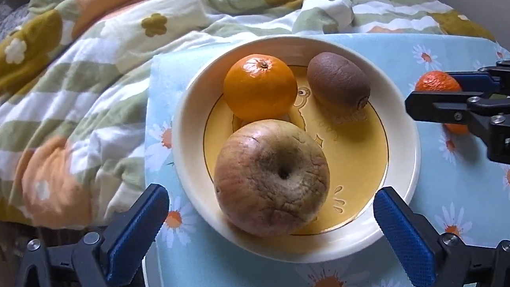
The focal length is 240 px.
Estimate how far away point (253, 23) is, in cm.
58.4
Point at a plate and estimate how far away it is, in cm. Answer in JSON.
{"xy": [371, 149], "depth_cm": 20.3}
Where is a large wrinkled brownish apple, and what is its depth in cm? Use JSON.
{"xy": [270, 177], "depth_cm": 12.6}
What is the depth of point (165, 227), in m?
0.161
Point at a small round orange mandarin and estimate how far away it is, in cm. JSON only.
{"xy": [259, 85], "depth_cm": 17.7}
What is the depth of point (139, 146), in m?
0.365
